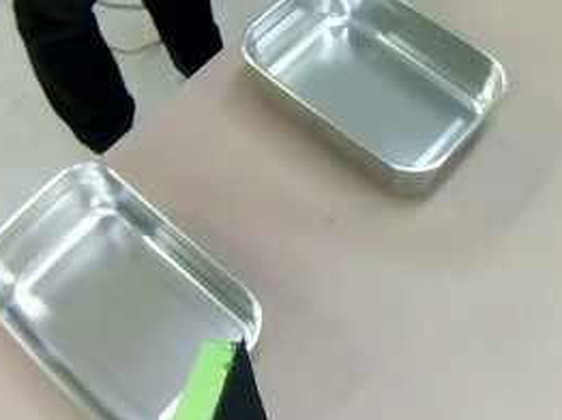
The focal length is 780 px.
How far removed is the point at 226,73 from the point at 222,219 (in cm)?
13.1

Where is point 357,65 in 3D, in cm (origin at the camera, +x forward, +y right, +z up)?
(63.0, 6.1, 11.9)

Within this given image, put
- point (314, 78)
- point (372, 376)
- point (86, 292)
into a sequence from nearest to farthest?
point (372, 376) → point (86, 292) → point (314, 78)

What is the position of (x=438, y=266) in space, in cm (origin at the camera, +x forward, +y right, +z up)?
(55.3, 11.3, -4.2)

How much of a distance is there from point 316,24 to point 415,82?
95 millimetres

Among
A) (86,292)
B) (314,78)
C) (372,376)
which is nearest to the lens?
(372,376)

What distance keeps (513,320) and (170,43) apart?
1146mm

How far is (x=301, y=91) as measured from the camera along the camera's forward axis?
619mm

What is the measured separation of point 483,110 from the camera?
0.563m

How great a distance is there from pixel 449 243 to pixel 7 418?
34.3 centimetres

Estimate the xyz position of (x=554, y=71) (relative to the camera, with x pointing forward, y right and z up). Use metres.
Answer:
(0.625, 0.231, 0.117)

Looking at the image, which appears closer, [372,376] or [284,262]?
[372,376]

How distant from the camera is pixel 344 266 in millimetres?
557

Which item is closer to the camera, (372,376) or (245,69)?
(372,376)

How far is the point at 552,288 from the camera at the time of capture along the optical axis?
21.26 inches

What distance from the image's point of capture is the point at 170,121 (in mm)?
617

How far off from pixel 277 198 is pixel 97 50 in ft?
2.831

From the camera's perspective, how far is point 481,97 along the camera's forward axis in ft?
1.915

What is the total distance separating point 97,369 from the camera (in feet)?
1.743

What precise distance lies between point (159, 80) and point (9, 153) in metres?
0.386

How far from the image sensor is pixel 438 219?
1.870 feet

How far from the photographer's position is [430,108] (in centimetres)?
60.7
